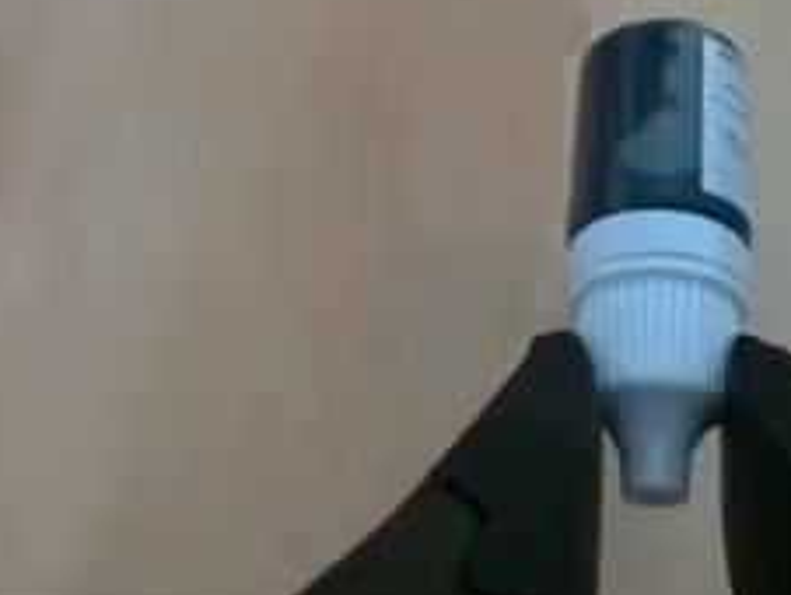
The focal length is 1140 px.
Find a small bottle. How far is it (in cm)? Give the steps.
Pixel: (663, 113)
Endpoints: (570, 256), (748, 267)
Size in pixels = √((748 - 570)² + (267 - 256)²) = 178 px
Physical size ≈ 1.7 cm
Depth = focal length × physical size / size in pixels = 1140 × 1.7 / 178 = 10.9 cm
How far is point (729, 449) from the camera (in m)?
0.092
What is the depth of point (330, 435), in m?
0.135
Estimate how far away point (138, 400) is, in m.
0.137
